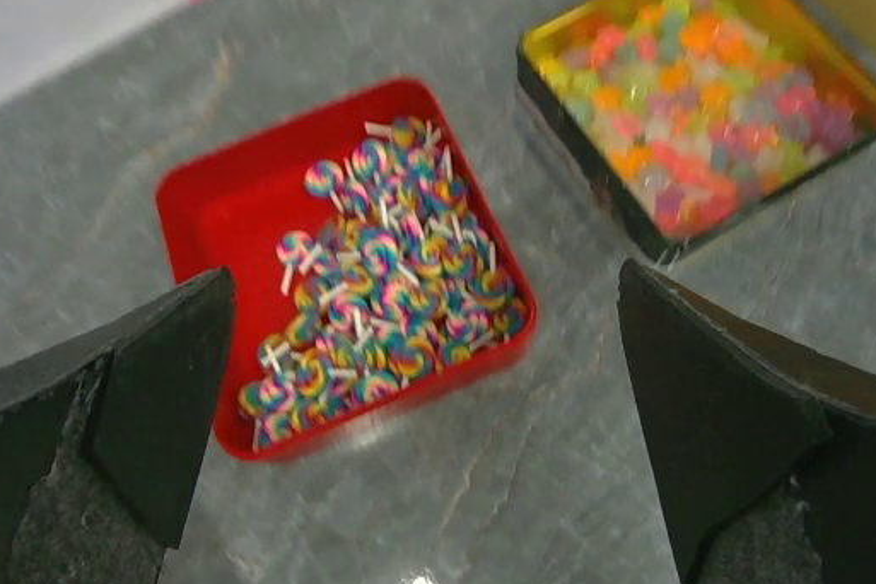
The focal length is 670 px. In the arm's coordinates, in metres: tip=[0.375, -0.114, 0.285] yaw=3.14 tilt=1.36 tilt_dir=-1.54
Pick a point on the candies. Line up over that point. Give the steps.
Candies: pixel (379, 282)
Where the gripper would land: (490, 443)
Gap right in the picture: about -0.062 m
Gap up in the picture: about 0.091 m
Picture right, in the arm's axes = (cos(yaw), sin(yaw)) = (cos(3.14), sin(3.14)) = (-1.000, 0.002)
Picture up, in the arm's axes = (-sin(yaw), cos(yaw)) = (-0.002, -1.000)
Move = gap right * picture right + gap up * picture up = -0.062 * (-1.000, 0.002) + 0.091 * (-0.002, -1.000) = (0.062, -0.091) m
New position = tip + move = (0.375, -0.114) + (0.062, -0.091) = (0.437, -0.205) m
Distance to move = sqrt(0.062^2 + (-0.091)^2) = 0.110 m
Lined up already (within 0.02 m)? 0.110 >= 0.02, so no
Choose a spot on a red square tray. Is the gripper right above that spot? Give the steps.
Red square tray: pixel (226, 216)
Where the gripper would land: (490, 443)
Gap right in the picture: about -0.173 m
Gap up in the picture: about 0.150 m
Picture right, in the arm's axes = (cos(yaw), sin(yaw)) = (cos(3.14), sin(3.14)) = (-1.000, 0.002)
Picture up, in the arm's axes = (-sin(yaw), cos(yaw)) = (-0.002, -1.000)
Move = gap right * picture right + gap up * picture up = -0.173 * (-1.000, 0.002) + 0.150 * (-0.002, -1.000) = (0.173, -0.150) m
New position = tip + move = (0.375, -0.114) + (0.173, -0.150) = (0.548, -0.264) m
Distance to move = sqrt(0.173^2 + (-0.150)^2) = 0.229 m
Lined up (within 0.02 m)? 0.229 >= 0.02, so no
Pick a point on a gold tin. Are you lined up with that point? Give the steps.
Gold tin: pixel (579, 164)
Where the gripper would land: (490, 443)
Gap right in the picture: about 0.066 m
Gap up in the picture: about 0.165 m
Picture right, in the arm's axes = (cos(yaw), sin(yaw)) = (cos(3.14), sin(3.14)) = (-1.000, 0.002)
Picture up, in the arm's axes = (-sin(yaw), cos(yaw)) = (-0.002, -1.000)
Move = gap right * picture right + gap up * picture up = 0.066 * (-1.000, 0.002) + 0.165 * (-0.002, -1.000) = (-0.066, -0.165) m
New position = tip + move = (0.375, -0.114) + (-0.066, -0.165) = (0.309, -0.279) m
Distance to move = sqrt((-0.066)^2 + (-0.165)^2) = 0.178 m
Lined up (within 0.02 m)? 0.178 >= 0.02, so no
